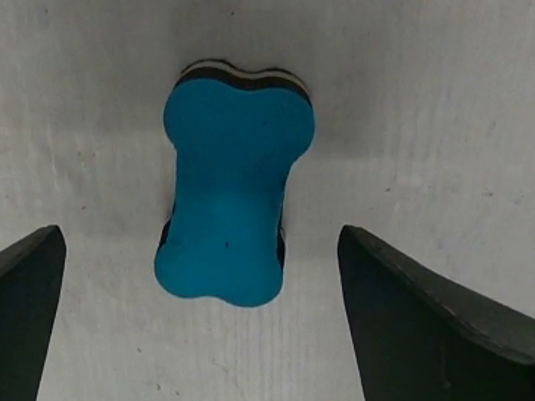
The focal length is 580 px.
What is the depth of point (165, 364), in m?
0.223
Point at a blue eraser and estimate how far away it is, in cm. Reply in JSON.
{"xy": [239, 127], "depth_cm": 15.1}
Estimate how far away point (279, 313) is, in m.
0.205
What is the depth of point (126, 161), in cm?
18.4
